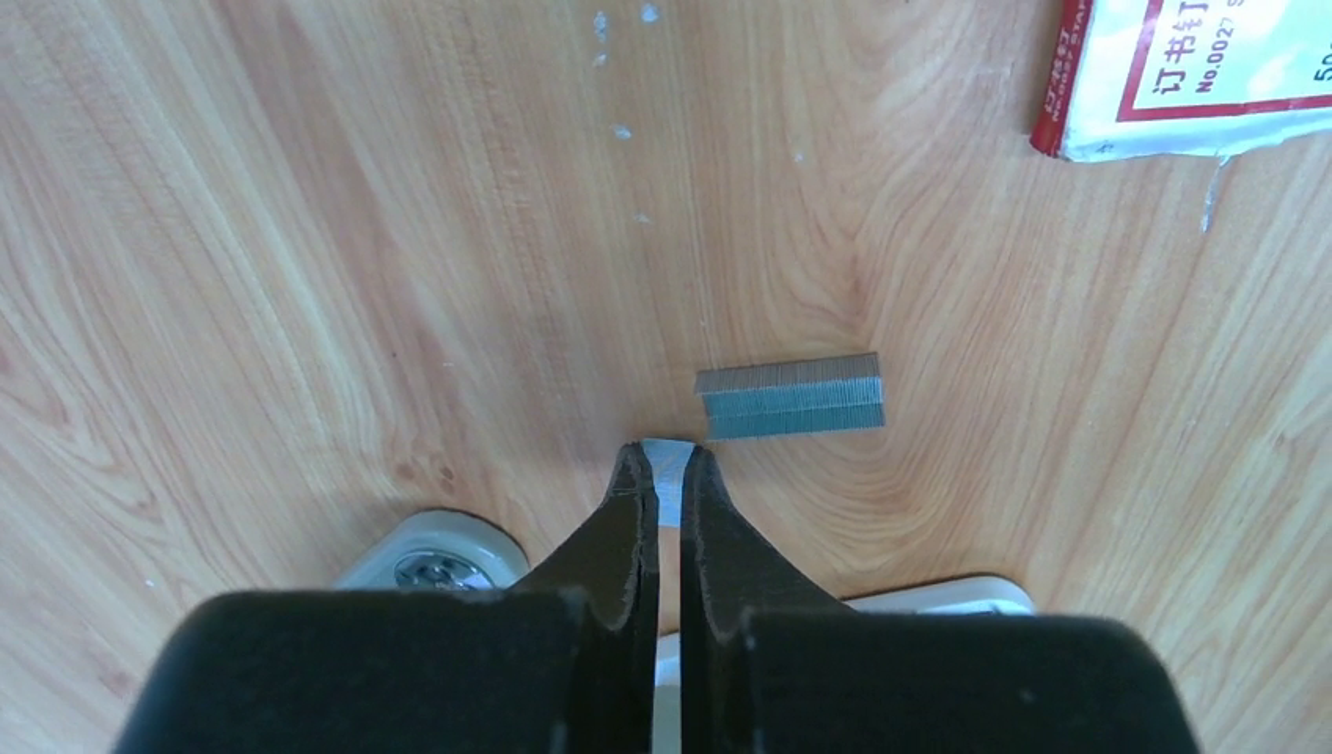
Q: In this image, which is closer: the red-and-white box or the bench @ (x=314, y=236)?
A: the red-and-white box
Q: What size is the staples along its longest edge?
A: 3.5 centimetres
